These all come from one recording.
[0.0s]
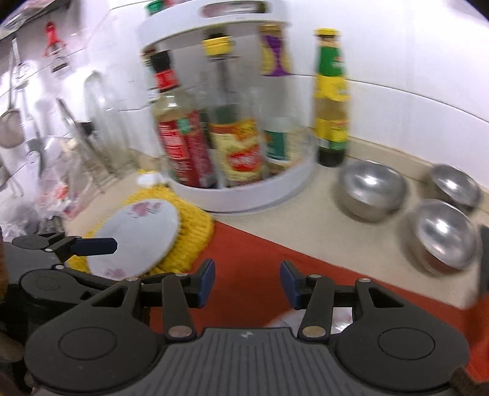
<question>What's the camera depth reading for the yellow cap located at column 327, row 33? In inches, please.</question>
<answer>10.2 inches</answer>
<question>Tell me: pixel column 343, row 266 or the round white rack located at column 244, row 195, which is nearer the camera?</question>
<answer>pixel column 343, row 266</answer>
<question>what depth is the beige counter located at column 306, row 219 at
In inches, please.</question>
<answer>13.1 inches</answer>
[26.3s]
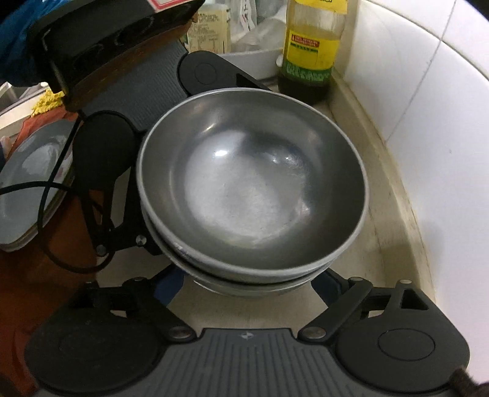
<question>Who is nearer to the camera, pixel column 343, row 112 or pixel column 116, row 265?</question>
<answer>pixel column 116, row 265</answer>
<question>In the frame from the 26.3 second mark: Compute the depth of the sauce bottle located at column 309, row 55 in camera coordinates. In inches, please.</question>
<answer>8.4 inches</answer>
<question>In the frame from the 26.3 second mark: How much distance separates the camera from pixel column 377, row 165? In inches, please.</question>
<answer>7.2 inches</answer>
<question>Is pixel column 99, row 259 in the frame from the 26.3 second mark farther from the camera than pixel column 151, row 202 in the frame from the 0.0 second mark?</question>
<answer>no</answer>
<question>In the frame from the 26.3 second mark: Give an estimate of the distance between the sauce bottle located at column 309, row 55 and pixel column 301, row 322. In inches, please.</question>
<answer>10.8 inches</answer>
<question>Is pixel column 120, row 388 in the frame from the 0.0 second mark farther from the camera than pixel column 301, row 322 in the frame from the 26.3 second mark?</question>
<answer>no</answer>
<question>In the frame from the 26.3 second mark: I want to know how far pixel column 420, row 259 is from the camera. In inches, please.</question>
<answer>5.3 inches</answer>
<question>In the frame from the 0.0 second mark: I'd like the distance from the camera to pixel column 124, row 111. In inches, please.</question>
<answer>17.4 inches</answer>
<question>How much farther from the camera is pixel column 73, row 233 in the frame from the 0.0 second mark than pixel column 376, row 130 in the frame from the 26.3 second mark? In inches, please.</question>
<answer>7.6 inches</answer>
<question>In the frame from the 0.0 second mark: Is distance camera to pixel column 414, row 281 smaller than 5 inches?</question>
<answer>no</answer>
